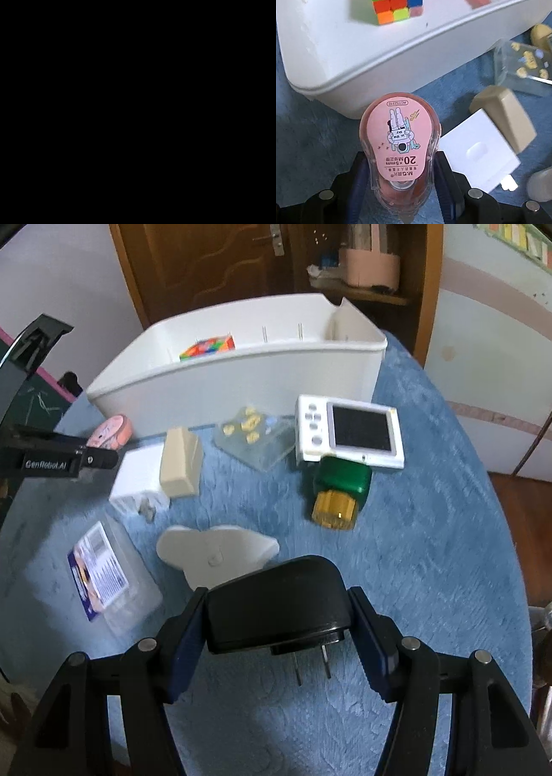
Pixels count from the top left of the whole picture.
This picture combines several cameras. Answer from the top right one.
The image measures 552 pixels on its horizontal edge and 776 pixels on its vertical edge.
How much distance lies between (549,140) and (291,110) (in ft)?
0.913

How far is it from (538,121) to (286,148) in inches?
10.47

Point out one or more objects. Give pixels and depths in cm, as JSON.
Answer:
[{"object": "white charger", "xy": [475, 152], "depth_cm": 14.3}, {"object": "pink correction tape", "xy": [400, 145], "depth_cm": 10.6}, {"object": "white bin", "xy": [399, 72], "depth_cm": 13.4}]

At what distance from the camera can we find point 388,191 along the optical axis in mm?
101

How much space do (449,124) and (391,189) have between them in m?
0.094

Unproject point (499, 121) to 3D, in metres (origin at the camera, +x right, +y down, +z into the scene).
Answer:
(0.069, 0.008, 0.148)

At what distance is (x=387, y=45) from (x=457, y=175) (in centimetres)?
16.5

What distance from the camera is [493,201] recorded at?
72 millimetres

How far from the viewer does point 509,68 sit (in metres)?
0.170

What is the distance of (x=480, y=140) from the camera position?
145 millimetres

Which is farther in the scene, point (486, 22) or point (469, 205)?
point (486, 22)

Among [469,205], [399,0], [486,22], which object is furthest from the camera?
[399,0]

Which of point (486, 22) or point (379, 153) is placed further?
point (486, 22)

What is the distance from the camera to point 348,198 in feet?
0.241

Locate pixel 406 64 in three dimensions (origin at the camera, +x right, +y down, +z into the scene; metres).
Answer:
(-0.005, -0.032, 0.128)

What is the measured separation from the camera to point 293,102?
0.187m

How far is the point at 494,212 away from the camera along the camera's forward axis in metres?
0.065

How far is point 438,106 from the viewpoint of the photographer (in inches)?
7.25
